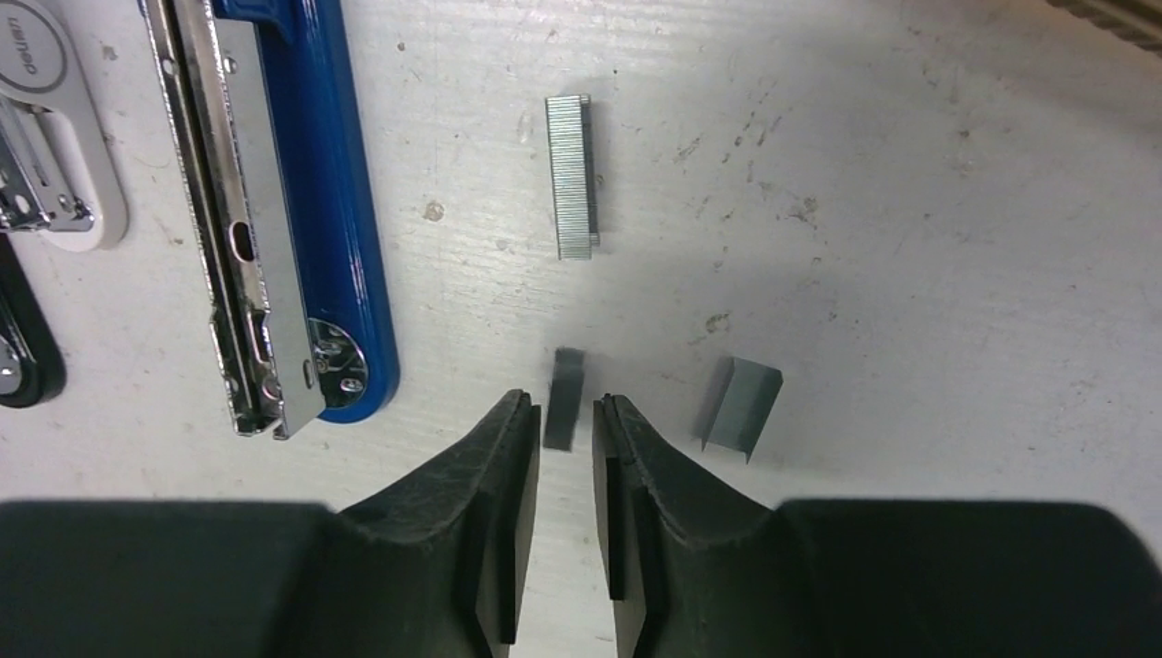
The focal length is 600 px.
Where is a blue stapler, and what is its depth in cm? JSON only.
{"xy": [252, 54], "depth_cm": 12.4}
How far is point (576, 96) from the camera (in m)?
0.126
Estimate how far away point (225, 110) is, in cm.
12.1
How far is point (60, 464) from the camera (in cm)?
22.0
